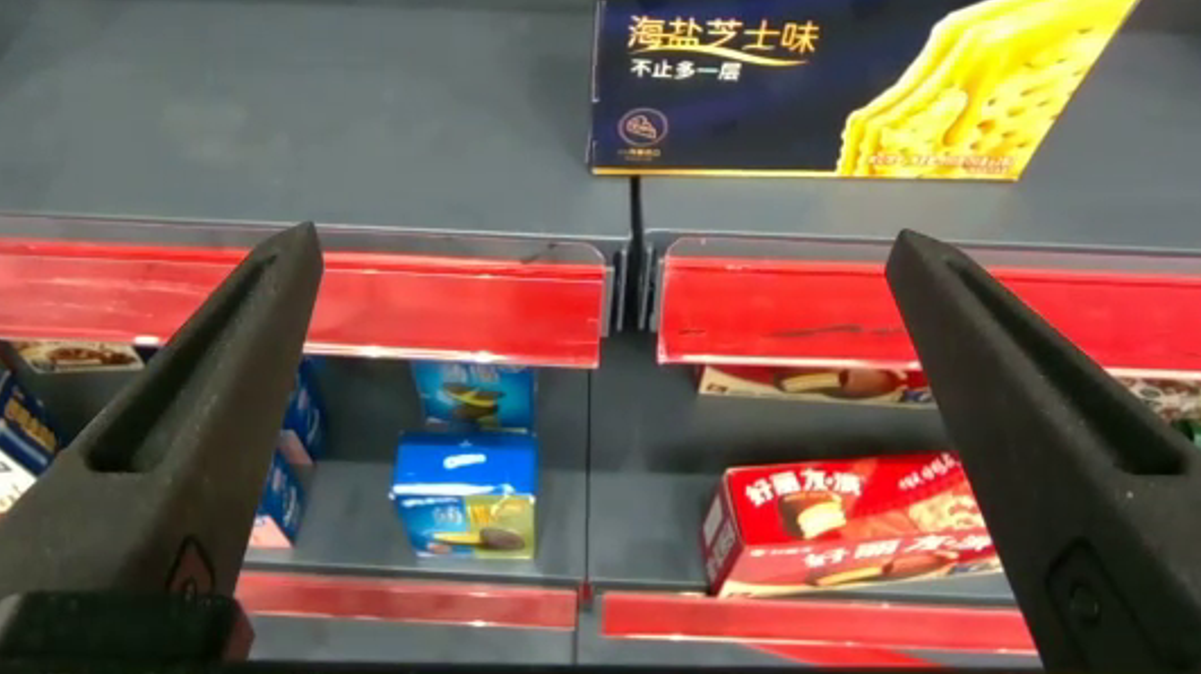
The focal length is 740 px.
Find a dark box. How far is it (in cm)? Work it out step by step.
Position in the image: (867, 26)
Edge pixels: (600, 22), (1122, 22)
Size in pixels = 1122 - 600 = 522 px
Actual size ~ 15.4 cm
Depth = focal length * actual size / size in pixels = 740 * 15.4 / 522 = 21.8 cm
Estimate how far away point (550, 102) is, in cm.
30.0
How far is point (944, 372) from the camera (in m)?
0.110
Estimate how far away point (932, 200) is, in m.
0.262
